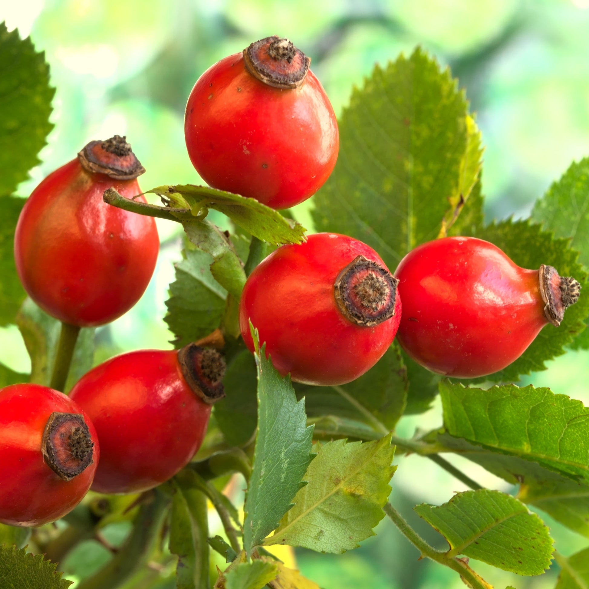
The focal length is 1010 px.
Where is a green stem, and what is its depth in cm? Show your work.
Position in the image: (145, 207)
Endpoints: (102, 196), (193, 217)
Size in pixels = sqrt((193 - 102)^2 + (217 - 196)^2) = 93 px
Actual size: about 1.0 cm
Depth = focal length * actual size / size in pixels = 1010 * 1.0 / 93 = 10.9 cm
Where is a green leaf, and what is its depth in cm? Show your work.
Position in the image: (275, 451)
Endpoints: (255, 331), (261, 543)
Size in pixels = sqrt((261 - 255)^2 + (543 - 331)^2) = 212 px
Actual size: about 2.3 cm
Depth = focal length * actual size / size in pixels = 1010 * 2.3 / 212 = 11.0 cm
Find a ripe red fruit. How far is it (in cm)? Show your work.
Position in the image: (87, 239)
Endpoints: (74, 324), (100, 142)
Size in pixels = sqrt((100 - 74)^2 + (324 - 142)^2) = 184 px
Actual size: about 2.4 cm
Depth = focal length * actual size / size in pixels = 1010 * 2.4 / 184 = 13.2 cm
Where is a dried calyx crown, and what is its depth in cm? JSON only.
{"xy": [366, 292], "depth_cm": 10.8}
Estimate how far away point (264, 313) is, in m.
0.113
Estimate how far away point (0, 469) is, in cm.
10.9
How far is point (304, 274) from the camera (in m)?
0.112
